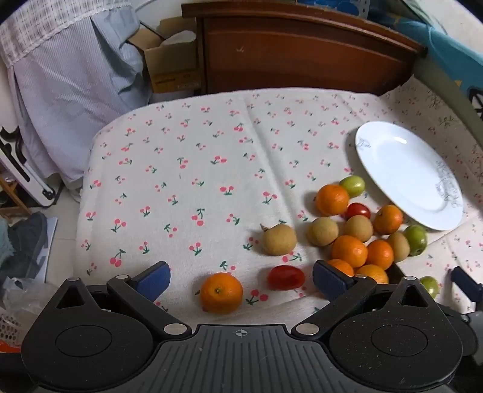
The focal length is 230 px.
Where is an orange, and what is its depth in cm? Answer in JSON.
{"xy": [222, 292], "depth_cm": 15.1}
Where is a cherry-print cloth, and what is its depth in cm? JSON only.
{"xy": [183, 180], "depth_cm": 23.8}
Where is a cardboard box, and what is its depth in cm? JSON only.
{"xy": [171, 66], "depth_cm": 44.5}
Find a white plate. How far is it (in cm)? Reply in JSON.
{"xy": [410, 172], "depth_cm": 25.8}
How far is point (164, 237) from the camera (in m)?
0.20
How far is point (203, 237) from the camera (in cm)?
20.2
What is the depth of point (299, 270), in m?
0.17
